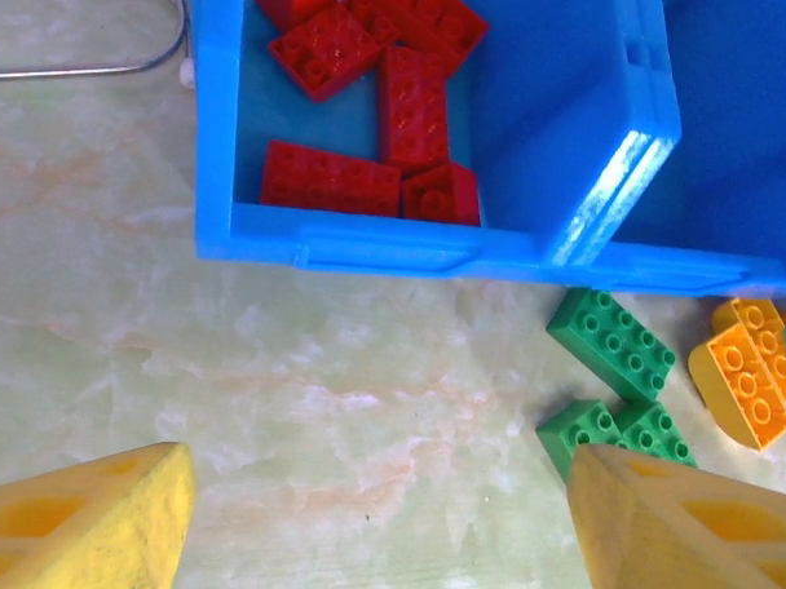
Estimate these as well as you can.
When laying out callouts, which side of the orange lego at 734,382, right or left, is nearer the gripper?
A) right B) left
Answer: B
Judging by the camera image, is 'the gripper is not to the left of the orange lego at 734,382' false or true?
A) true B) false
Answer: B
